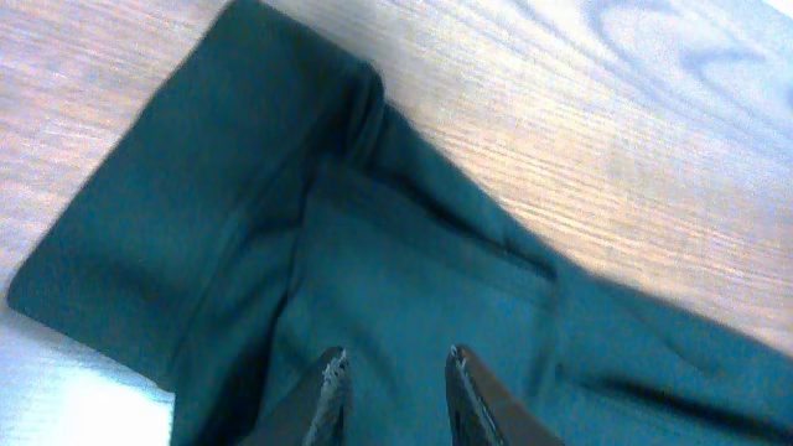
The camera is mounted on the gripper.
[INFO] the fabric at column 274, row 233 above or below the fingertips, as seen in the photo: Above
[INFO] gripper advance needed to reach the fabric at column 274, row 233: 10.4 centimeters
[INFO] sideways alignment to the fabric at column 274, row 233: Left by 6.1 centimeters
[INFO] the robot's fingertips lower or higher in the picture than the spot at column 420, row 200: Lower
